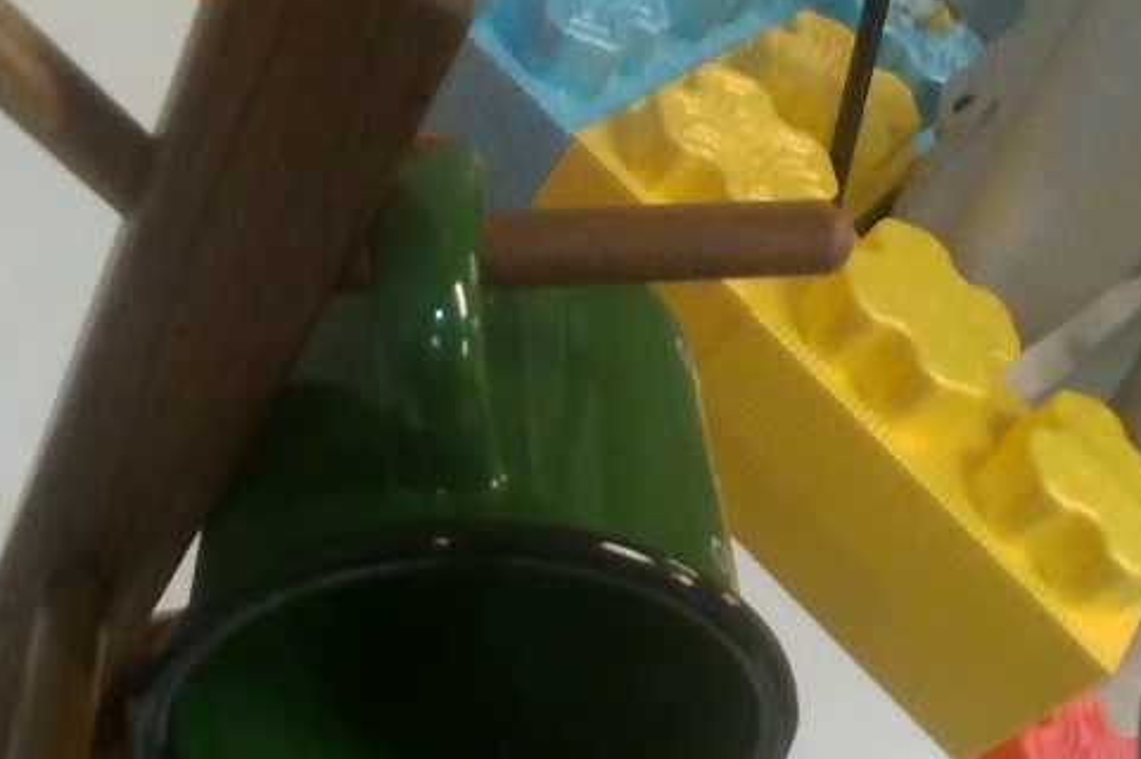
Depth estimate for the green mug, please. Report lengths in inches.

About 6.5 inches.

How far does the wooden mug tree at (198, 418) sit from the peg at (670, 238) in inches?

About 2.4 inches.

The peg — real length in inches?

About 1.7 inches.

